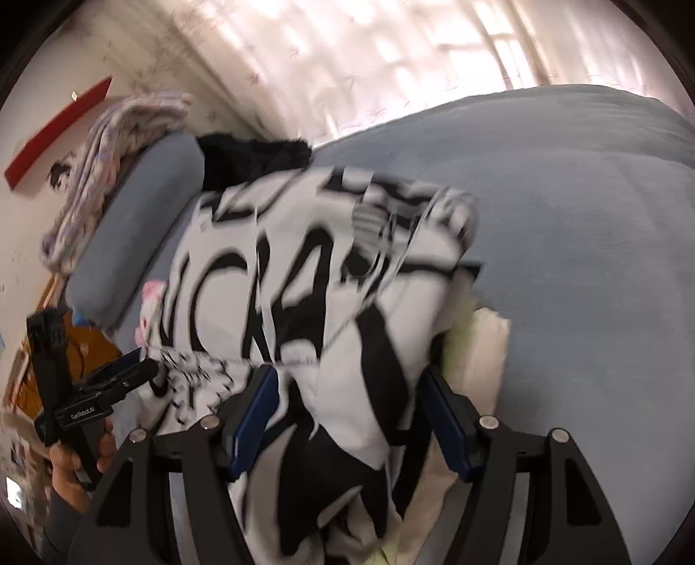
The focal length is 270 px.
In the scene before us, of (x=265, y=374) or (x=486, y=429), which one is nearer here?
(x=486, y=429)

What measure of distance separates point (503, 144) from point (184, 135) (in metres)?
0.774

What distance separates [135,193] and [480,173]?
72.6 centimetres

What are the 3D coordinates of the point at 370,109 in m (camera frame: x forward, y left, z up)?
(0.745, -0.082, 0.640)

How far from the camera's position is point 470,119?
45.3cm

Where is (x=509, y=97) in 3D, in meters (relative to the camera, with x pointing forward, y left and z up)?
(0.428, -0.408, 0.501)

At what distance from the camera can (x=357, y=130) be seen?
824 millimetres

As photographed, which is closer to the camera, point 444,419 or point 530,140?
point 444,419

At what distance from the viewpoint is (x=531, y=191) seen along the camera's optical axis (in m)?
0.276

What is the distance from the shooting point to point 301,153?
765mm

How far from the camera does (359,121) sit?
2.597 ft

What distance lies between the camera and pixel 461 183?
1.176 ft

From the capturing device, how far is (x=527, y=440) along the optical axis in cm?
6.3

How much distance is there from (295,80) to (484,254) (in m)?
0.882

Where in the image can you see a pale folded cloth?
[482, 348]

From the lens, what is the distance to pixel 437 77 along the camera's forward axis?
1.890 feet

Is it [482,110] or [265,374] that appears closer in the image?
[265,374]

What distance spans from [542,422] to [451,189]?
34.0 centimetres
